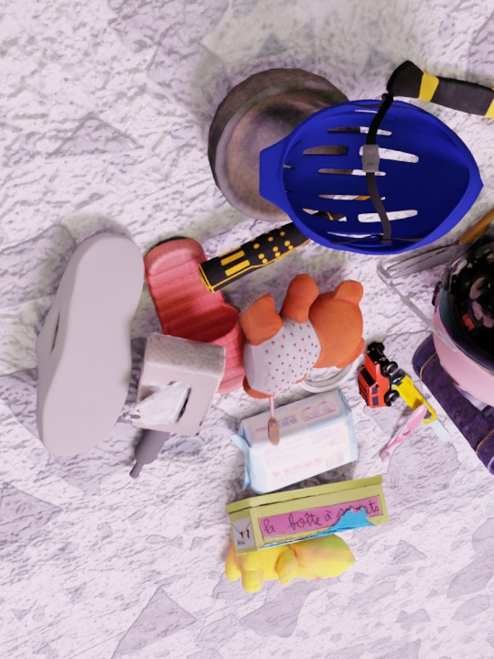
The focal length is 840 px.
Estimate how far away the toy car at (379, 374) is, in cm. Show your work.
Edge pixels: (375, 341), (376, 408)
Real size ≈ 9.5 cm
Size in pixels = √((376 − 375)² + (408 − 341)²) = 67 px
Distance = focal length × real size / size in pixels = 840 × 9.5 / 67 = 119.1 cm
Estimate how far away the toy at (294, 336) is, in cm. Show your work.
Edge pixels: (240, 329), (363, 329)
Real size ≈ 15.2 cm
Size in pixels = 363 − 240 = 123 px
Distance = focal length × real size / size in pixels = 840 × 15.2 / 123 = 103.8 cm
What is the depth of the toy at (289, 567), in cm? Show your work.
Edge pixels: (224, 571), (354, 558)
Real size ≈ 21.1 cm
Size in pixels = √((354 − 224)² + (571 − 558)²) = 131 px
Distance = focal length × real size / size in pixels = 840 × 21.1 / 131 = 135.3 cm
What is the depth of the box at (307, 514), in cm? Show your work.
Edge pixels: (230, 529), (384, 496)
Real size ≈ 23.7 cm
Size in pixels = √((384 − 230)² + (529 − 496)²) = 157 px
Distance = focal length × real size / size in pixels = 840 × 23.7 / 157 = 126.8 cm
